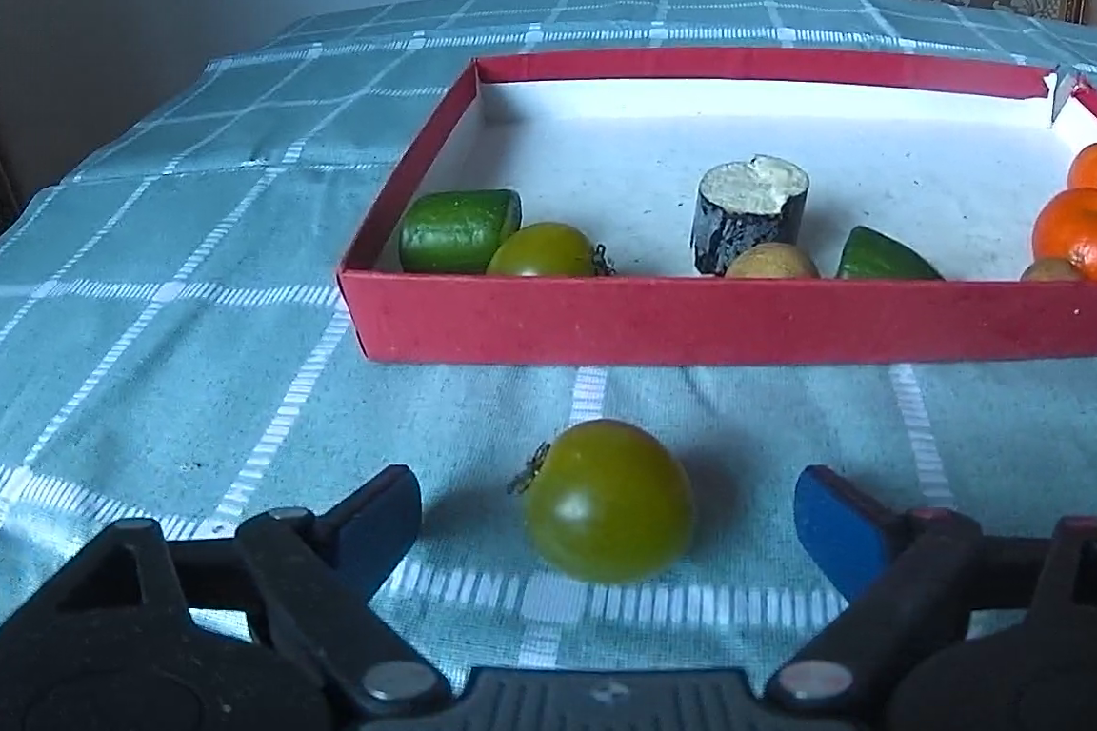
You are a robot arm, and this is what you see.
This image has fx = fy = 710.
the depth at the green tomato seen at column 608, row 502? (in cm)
13.2

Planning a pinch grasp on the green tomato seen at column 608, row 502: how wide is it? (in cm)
3.4

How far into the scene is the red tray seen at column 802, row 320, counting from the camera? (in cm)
18.6

